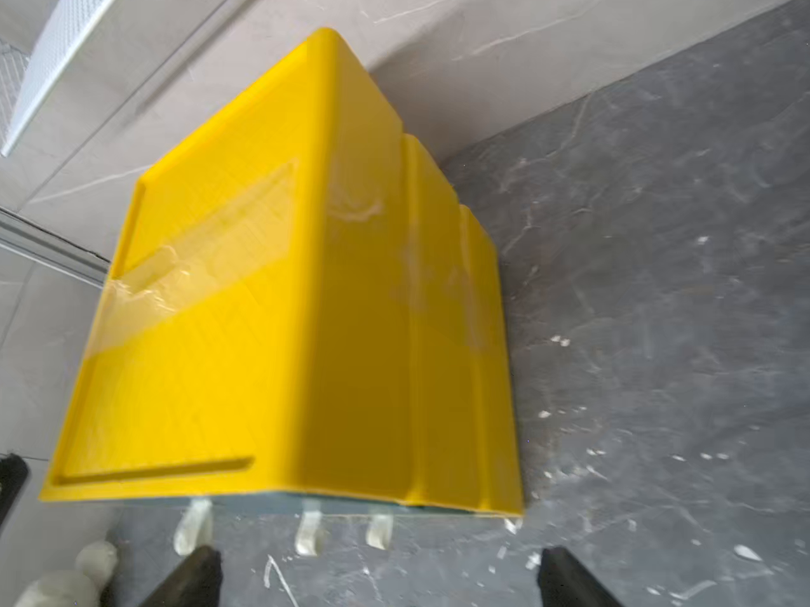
The yellow case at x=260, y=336 sits 9.2 cm from the gripper's fingertips.
